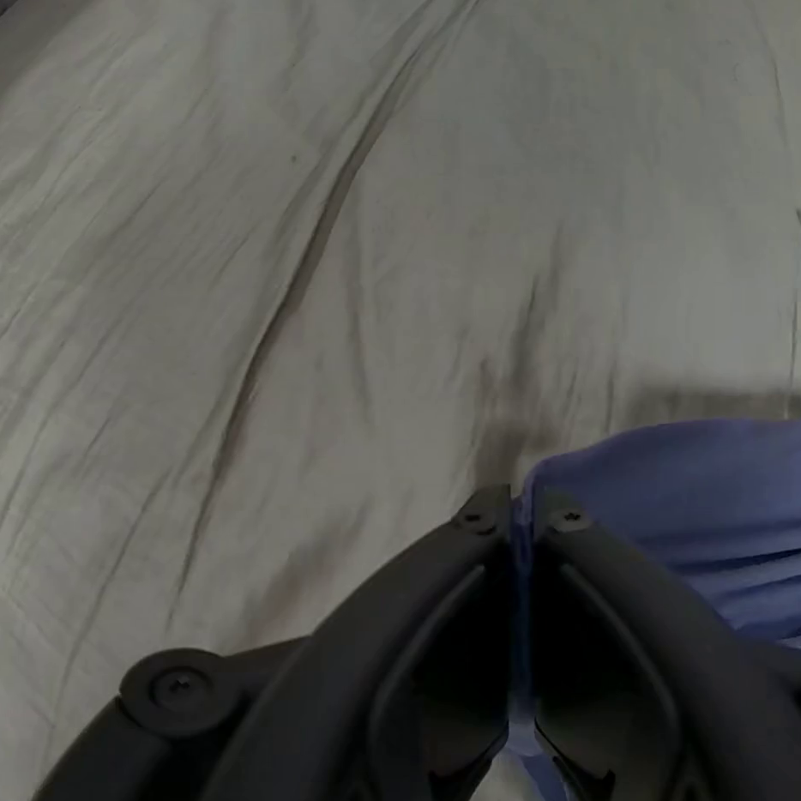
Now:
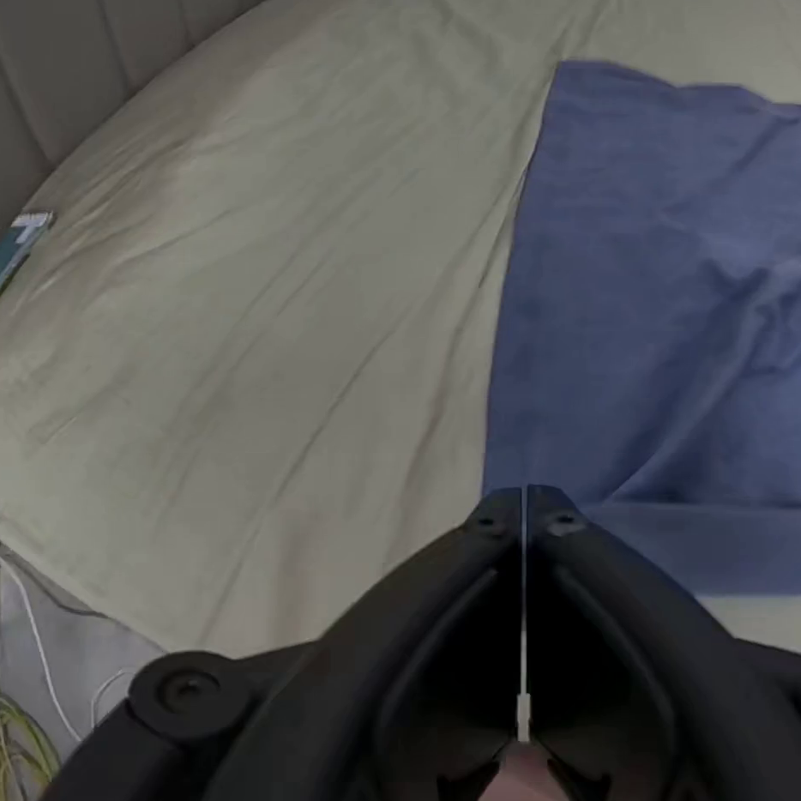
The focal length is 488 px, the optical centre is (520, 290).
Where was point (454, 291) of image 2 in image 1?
[147, 568]
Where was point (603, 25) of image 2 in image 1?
out of view
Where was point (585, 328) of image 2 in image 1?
hidden
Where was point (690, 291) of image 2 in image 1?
hidden
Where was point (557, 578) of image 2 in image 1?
on the gripper
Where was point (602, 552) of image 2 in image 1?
on the gripper
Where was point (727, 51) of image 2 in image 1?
[671, 41]
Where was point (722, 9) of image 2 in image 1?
out of view
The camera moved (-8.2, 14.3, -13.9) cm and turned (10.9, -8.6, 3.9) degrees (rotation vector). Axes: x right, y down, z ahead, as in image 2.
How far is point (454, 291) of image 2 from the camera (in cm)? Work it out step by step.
Match in image 1: (147, 568)
Lens distortion: too large to triangulate
Depth ≈ 26.9 cm
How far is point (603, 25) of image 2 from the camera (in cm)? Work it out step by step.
Match in image 1: out of view, so can't triangulate
Depth ≈ 54.9 cm
